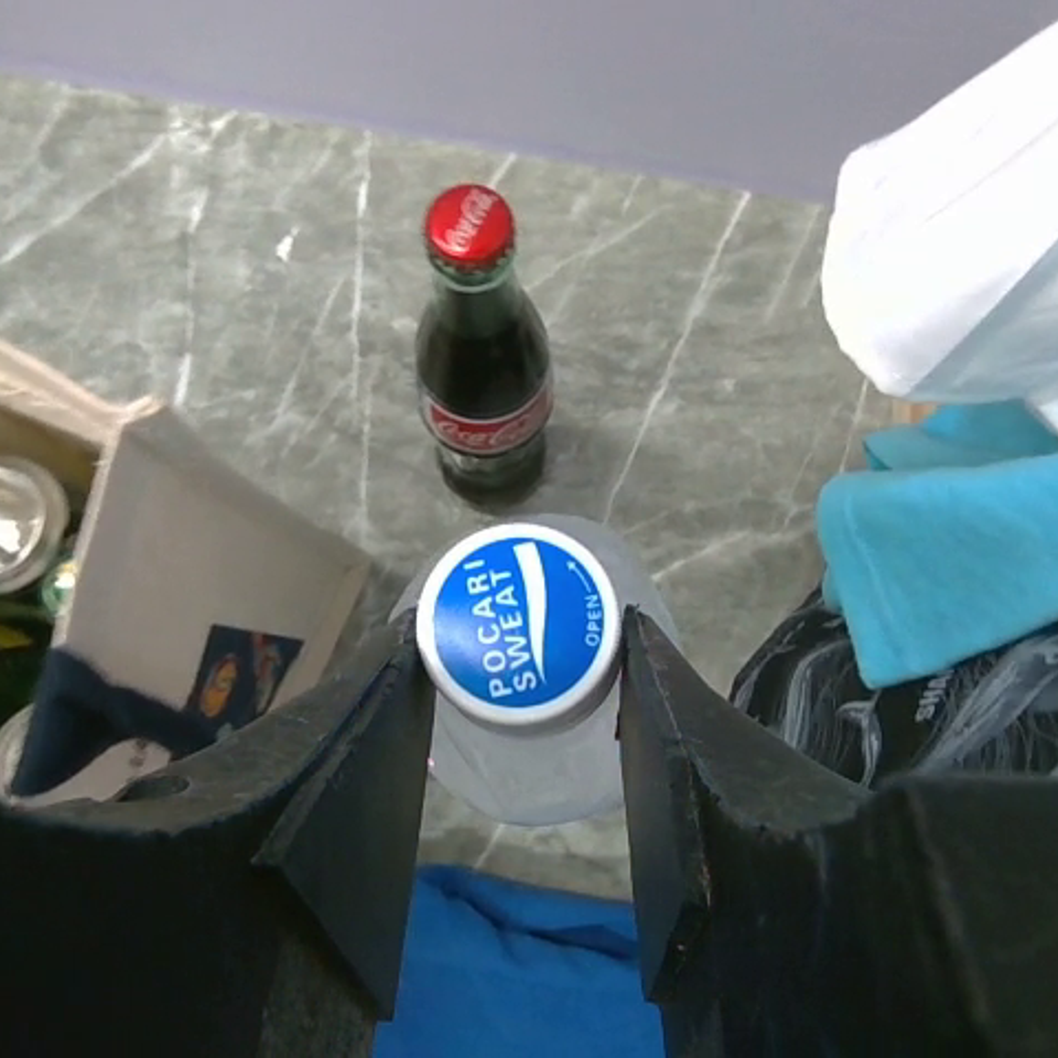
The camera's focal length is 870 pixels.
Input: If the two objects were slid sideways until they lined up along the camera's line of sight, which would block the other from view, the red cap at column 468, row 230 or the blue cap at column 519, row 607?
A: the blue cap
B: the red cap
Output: A
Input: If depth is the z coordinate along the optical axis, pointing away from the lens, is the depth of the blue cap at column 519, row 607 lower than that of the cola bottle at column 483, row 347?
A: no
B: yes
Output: B
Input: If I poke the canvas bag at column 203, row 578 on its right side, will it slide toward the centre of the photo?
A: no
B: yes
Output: A
